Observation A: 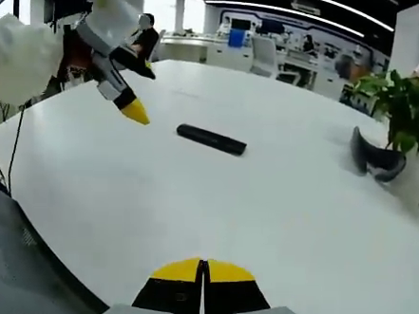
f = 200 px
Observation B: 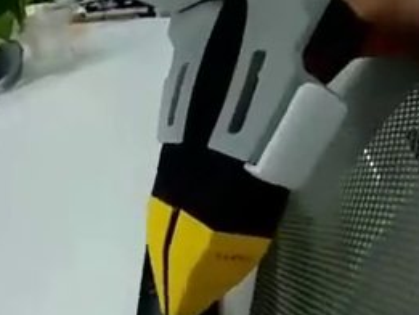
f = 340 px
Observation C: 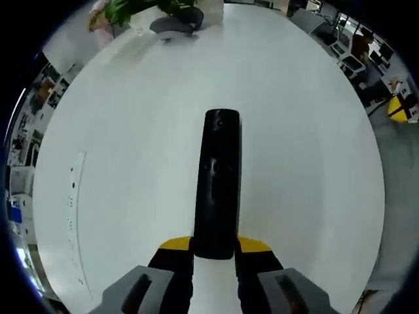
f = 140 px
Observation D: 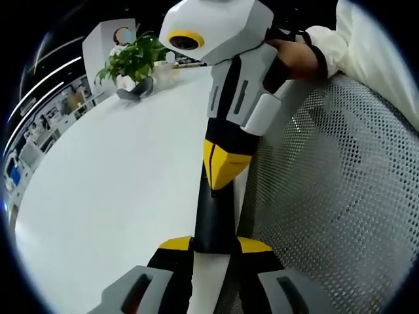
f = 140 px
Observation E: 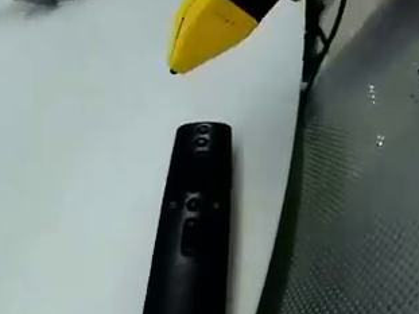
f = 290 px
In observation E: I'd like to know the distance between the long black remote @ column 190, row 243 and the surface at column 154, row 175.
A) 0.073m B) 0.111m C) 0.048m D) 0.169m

A) 0.073m

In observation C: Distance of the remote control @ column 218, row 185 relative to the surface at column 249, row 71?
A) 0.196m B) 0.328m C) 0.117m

A) 0.196m

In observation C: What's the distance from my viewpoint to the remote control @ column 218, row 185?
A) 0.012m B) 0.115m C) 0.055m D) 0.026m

B) 0.115m

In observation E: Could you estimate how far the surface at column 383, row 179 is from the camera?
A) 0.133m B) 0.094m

A) 0.133m

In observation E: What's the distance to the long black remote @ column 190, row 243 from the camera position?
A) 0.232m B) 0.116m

B) 0.116m

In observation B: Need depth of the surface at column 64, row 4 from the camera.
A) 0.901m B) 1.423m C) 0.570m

C) 0.570m

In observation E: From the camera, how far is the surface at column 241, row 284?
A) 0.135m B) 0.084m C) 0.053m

A) 0.135m

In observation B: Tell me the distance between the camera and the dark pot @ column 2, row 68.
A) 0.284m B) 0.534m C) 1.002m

B) 0.534m

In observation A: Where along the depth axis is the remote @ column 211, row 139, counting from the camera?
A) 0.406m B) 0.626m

A) 0.406m

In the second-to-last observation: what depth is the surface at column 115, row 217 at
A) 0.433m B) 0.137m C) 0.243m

B) 0.137m

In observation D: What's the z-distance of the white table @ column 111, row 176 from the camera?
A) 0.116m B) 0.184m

B) 0.184m

